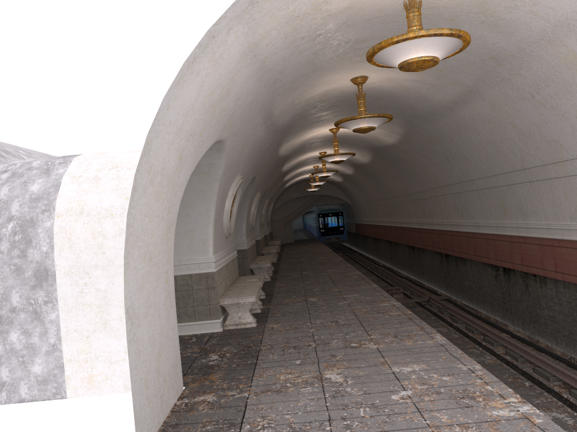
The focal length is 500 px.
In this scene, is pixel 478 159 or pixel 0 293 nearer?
pixel 0 293

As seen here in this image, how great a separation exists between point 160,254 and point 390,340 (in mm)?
3357

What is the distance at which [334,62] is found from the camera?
733 centimetres

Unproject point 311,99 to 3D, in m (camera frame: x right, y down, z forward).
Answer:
(0.43, -2.16, 9.21)

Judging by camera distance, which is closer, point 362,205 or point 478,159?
point 478,159

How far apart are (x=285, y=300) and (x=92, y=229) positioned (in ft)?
18.9

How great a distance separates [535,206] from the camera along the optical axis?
866cm

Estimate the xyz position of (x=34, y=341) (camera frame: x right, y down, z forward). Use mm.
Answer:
(-2761, 1367, 5424)

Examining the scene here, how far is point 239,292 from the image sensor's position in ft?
28.7

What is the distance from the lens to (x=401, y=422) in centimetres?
401

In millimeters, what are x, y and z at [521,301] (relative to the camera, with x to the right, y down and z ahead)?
(4600, 1696, 9865)

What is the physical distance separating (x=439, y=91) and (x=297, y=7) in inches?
184

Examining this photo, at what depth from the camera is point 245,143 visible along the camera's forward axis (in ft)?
27.4

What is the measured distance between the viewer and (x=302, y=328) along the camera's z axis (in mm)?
7720

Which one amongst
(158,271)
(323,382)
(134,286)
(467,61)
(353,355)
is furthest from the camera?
(467,61)

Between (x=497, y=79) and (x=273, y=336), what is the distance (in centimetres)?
498

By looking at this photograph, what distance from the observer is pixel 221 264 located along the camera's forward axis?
29.0 feet

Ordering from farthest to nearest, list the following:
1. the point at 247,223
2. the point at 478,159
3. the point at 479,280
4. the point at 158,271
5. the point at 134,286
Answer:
the point at 247,223, the point at 479,280, the point at 478,159, the point at 158,271, the point at 134,286

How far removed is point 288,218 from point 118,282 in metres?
28.9

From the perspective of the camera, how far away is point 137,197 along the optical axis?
393cm

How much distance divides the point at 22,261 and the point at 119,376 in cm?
164

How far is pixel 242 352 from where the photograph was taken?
6658 mm

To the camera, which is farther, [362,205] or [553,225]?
[362,205]
